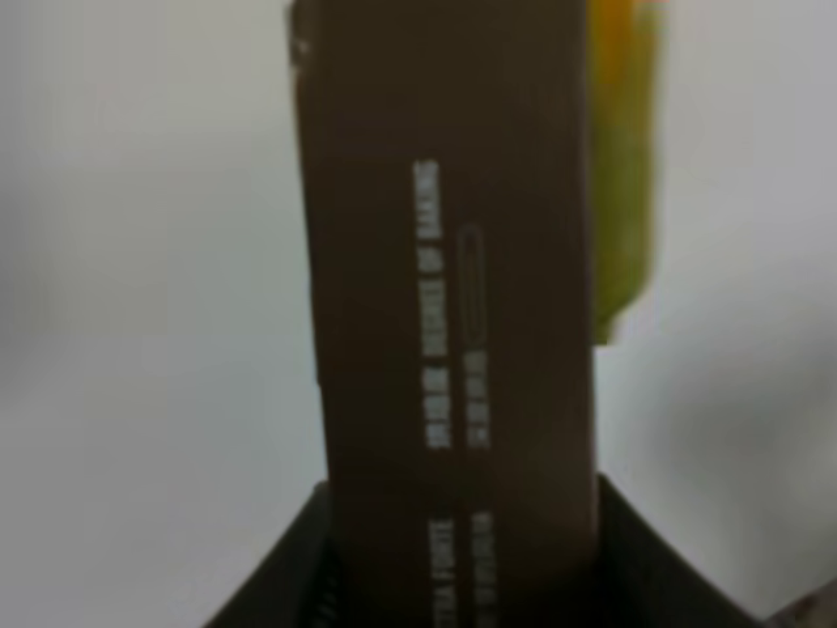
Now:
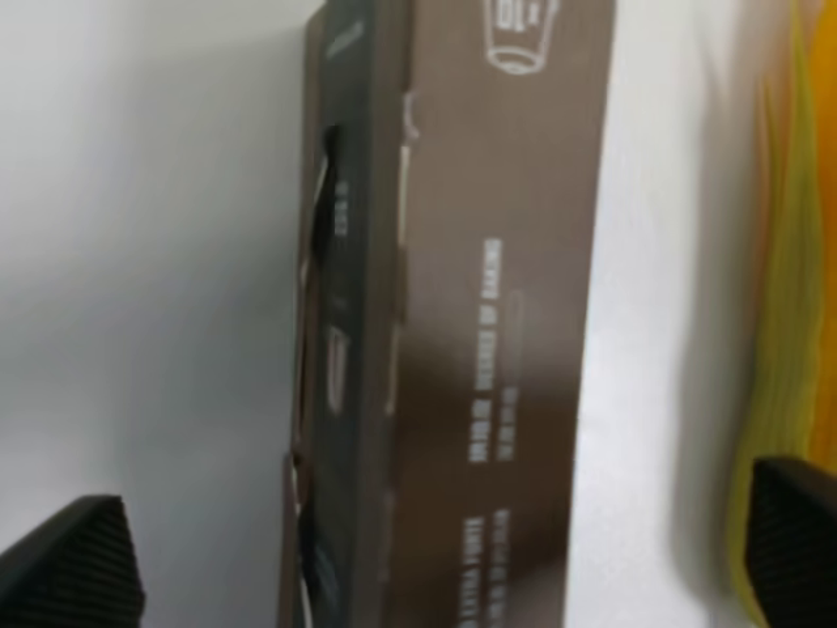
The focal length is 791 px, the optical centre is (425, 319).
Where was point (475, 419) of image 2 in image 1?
moved
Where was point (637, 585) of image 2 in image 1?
hidden
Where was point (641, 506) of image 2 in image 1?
hidden
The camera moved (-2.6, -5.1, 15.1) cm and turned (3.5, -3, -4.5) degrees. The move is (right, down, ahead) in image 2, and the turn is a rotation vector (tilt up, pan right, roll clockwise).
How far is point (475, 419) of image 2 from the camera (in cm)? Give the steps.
In image 1: it moved, so can't triangulate
Depth: about 10.2 cm
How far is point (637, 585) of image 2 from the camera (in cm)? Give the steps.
In image 1: hidden, so can't triangulate
Depth: about 21.8 cm
